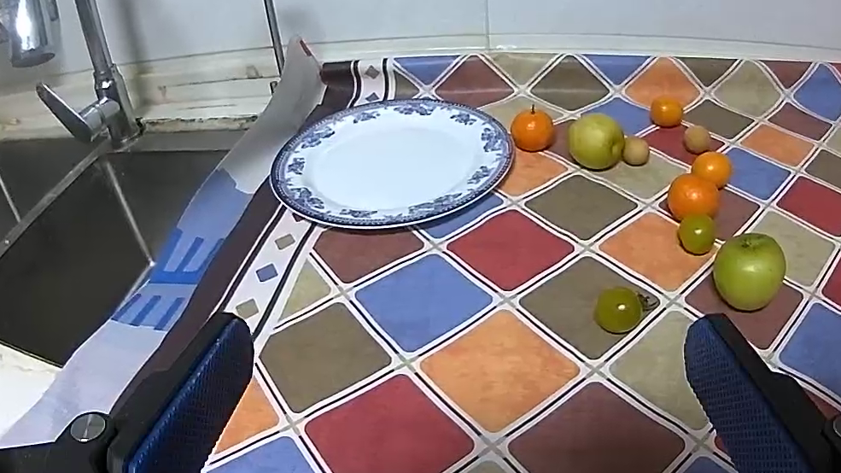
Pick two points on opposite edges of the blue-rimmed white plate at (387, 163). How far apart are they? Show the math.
Actual span ~ 21.9 cm
Edges: (272, 175), (512, 153)
Apparent span = sqrt((512 - 272)**2 + (175 - 153)**2) = 241 px
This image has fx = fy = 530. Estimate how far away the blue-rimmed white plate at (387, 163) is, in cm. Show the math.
Depth = focal length * actual span / apparent span = 530 * 21.9 / 241 = 48.2 cm
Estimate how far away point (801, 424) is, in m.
0.06
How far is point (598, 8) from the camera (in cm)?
57.9
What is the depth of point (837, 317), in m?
0.29
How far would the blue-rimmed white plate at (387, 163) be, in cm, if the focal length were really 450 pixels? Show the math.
Depth = focal length * actual span / apparent span = 450 * 21.9 / 241 = 40.9 cm
